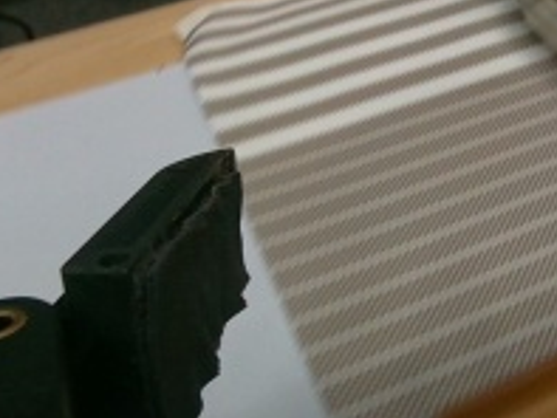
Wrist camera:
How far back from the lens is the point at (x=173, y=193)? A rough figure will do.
It's roughly 88 mm from the lens.
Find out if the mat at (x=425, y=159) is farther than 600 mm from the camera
No.
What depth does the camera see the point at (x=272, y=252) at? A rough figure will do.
Close to 244 mm.
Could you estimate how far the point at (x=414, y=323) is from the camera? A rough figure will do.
Around 213 mm.
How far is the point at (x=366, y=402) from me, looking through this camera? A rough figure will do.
It's about 199 mm away.
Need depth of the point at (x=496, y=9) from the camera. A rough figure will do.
About 327 mm.
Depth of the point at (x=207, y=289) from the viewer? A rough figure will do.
87 mm, roughly.
